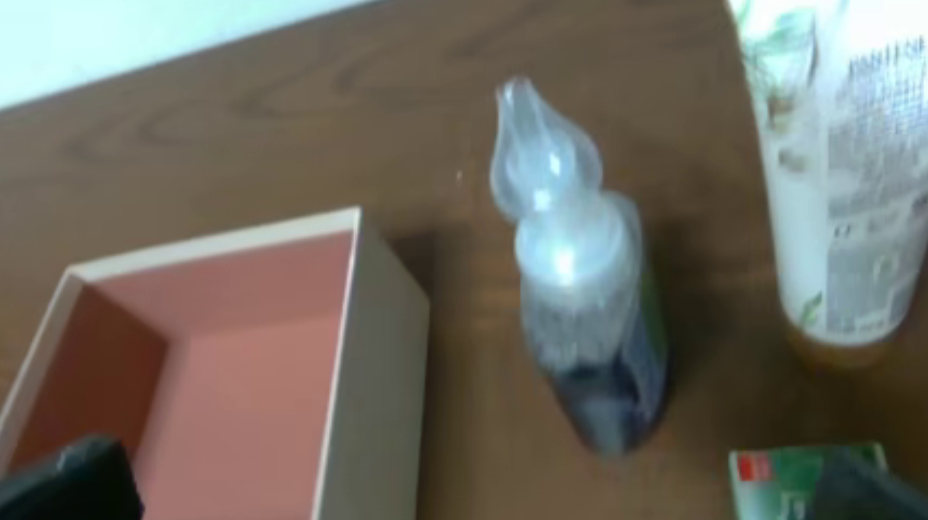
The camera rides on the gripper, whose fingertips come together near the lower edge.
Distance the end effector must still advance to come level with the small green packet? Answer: roughly 0.140 metres
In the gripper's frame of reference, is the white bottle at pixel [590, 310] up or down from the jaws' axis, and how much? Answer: 0.053 metres down
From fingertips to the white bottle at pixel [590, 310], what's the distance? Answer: roughly 0.159 metres
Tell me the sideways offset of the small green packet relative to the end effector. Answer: 0.121 metres to the right
